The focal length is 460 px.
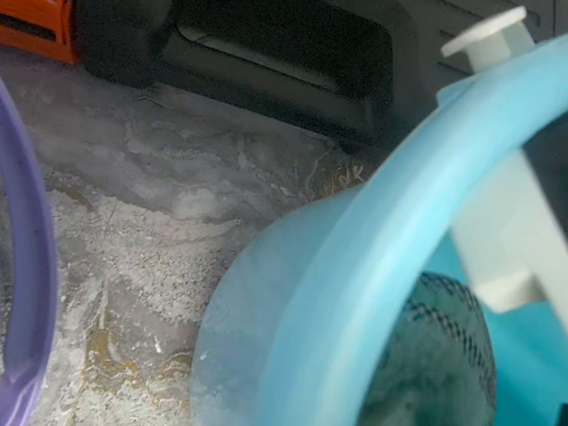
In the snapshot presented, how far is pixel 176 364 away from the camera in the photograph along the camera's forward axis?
23.9 centimetres

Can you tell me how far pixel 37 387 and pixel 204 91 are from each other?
14.3 cm

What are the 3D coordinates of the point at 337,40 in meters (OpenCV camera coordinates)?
(0.028, -0.085, 0.242)

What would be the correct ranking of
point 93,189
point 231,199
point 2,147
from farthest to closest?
1. point 231,199
2. point 93,189
3. point 2,147

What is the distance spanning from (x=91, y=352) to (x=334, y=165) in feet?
0.54

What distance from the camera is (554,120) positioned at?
83mm

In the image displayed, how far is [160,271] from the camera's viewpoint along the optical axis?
0.24 meters

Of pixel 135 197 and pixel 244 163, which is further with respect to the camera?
pixel 244 163

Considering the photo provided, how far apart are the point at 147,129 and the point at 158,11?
70 millimetres

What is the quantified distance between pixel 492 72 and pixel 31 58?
23.0 centimetres

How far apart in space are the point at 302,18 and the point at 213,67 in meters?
0.05

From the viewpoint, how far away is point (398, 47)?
0.745 ft

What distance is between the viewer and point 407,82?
0.744ft

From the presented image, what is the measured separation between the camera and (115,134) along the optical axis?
0.24 m

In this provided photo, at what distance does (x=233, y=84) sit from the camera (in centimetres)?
22.6

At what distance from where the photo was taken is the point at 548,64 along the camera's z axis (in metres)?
0.08

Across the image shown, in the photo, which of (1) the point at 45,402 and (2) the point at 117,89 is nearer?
(1) the point at 45,402

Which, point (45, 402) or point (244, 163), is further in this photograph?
point (244, 163)

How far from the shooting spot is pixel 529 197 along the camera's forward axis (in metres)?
0.09

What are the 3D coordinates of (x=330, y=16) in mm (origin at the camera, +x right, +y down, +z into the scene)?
(23, -91, 227)

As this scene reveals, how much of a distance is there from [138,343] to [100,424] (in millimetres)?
38

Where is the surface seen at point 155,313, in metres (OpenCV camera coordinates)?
(-0.066, 0.048, 0.238)

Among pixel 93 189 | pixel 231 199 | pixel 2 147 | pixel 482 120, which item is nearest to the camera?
pixel 482 120
